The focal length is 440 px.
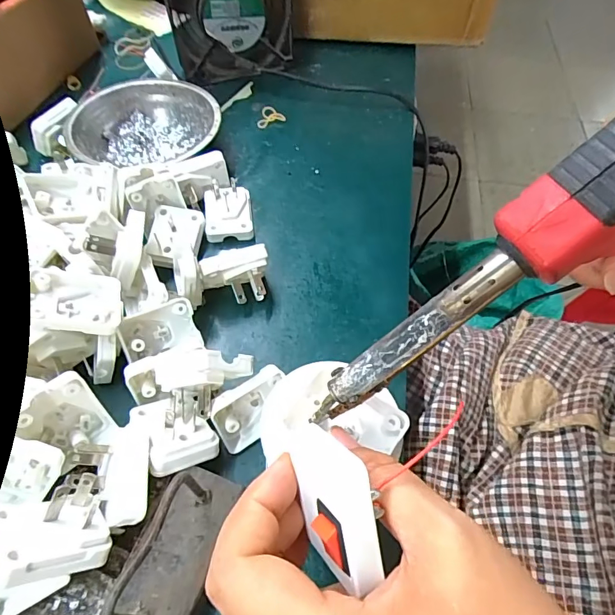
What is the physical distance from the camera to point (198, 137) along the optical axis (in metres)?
0.413

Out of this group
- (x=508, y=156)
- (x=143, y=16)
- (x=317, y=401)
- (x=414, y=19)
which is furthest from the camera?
(x=508, y=156)

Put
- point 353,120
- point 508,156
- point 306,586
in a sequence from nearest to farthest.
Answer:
1. point 306,586
2. point 353,120
3. point 508,156

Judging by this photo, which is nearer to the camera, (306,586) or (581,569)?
(306,586)

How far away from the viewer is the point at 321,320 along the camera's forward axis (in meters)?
0.316

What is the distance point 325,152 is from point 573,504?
338 mm

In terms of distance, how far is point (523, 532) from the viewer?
10.78 inches

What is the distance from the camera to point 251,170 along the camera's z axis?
0.399 m

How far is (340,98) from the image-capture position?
1.474ft

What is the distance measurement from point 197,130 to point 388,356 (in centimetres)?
33.7

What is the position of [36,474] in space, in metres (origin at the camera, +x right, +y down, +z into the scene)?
(-0.131, 0.081, 0.213)

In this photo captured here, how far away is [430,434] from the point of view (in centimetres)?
31.3

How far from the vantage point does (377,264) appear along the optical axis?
1.125 ft

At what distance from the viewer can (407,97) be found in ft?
1.476

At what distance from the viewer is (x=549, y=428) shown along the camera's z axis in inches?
11.65

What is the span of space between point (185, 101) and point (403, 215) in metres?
0.229

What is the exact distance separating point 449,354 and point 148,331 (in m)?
0.227

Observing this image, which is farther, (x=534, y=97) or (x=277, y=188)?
(x=534, y=97)

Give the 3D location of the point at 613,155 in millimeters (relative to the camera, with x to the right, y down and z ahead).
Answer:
(92, -46, 133)

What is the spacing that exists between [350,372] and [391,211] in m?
0.234

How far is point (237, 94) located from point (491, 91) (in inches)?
58.56

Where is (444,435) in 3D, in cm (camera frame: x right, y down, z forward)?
(9.6, 8.9, 30.9)

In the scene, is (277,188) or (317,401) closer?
(317,401)
